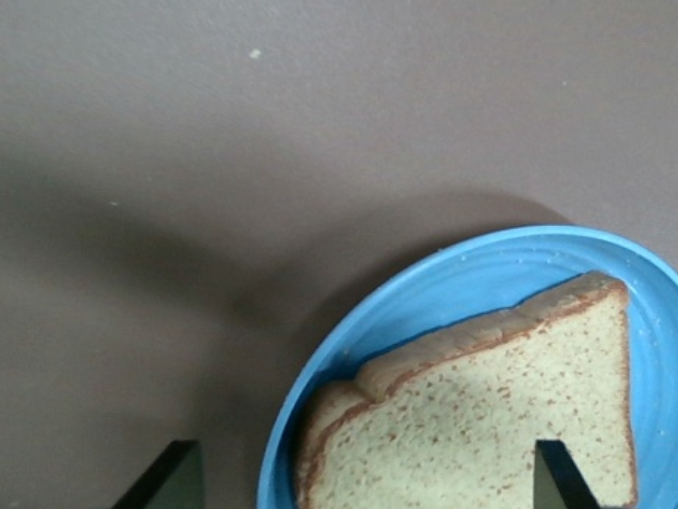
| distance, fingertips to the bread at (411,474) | 6 centimeters |
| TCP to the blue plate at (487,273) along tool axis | 6 centimeters |
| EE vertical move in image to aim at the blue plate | up |
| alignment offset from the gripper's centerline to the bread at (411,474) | right by 1 centimeter, then down by 3 centimeters |
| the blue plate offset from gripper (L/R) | right by 4 centimeters |
